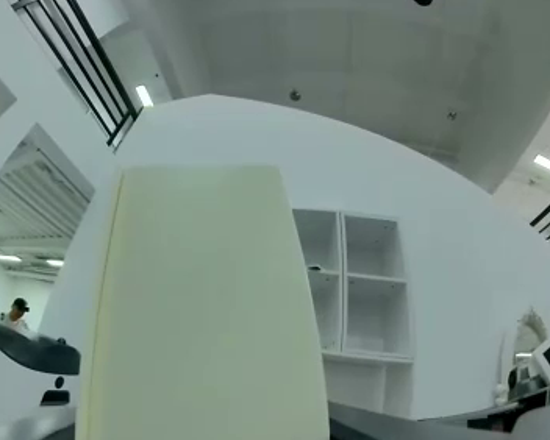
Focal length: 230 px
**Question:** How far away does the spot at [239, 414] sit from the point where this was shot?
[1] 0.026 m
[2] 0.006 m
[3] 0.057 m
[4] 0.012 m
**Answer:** 3

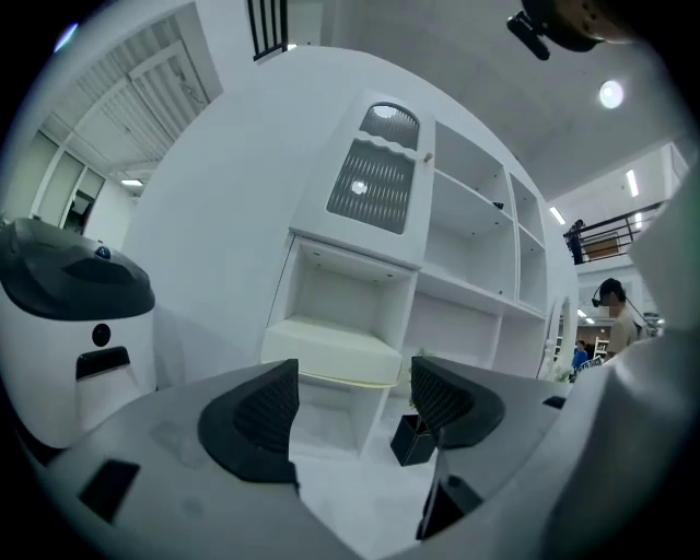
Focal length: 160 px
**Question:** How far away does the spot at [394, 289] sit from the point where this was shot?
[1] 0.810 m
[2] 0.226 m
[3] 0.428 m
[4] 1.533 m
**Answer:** 3

